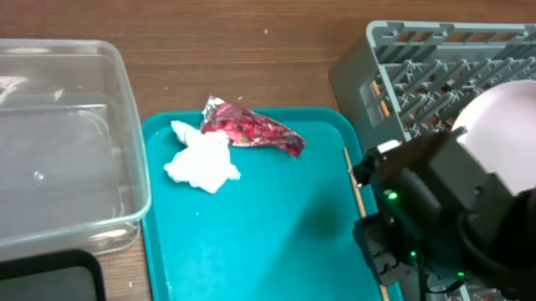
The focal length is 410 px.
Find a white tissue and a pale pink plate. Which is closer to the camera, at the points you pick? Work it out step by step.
White tissue: at (202, 167), depth: about 47.0 cm
Pale pink plate: at (527, 139), depth: about 54.1 cm
Comparison: 47.0 < 54.1
Closer: white tissue
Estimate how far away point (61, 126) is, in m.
0.452
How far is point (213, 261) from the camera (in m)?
0.471
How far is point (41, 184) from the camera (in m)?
0.429
